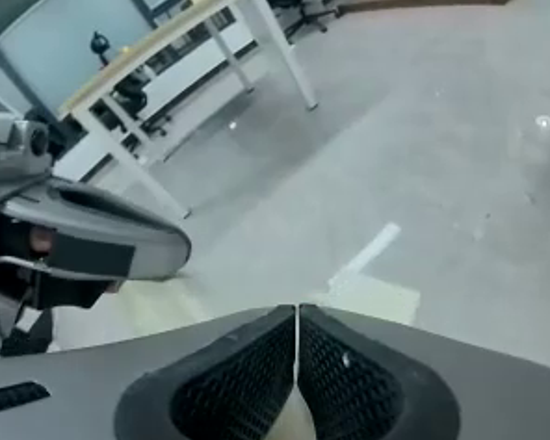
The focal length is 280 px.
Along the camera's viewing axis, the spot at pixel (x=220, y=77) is 9.7 ft out.
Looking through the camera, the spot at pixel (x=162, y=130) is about 8.5 ft away.
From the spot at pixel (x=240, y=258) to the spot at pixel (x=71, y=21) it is 11.6 ft.
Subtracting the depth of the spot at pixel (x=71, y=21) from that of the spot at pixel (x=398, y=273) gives -5.5 ft.
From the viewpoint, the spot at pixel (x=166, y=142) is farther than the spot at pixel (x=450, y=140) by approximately 5.1 ft.
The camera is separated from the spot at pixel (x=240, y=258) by 3.4 ft.
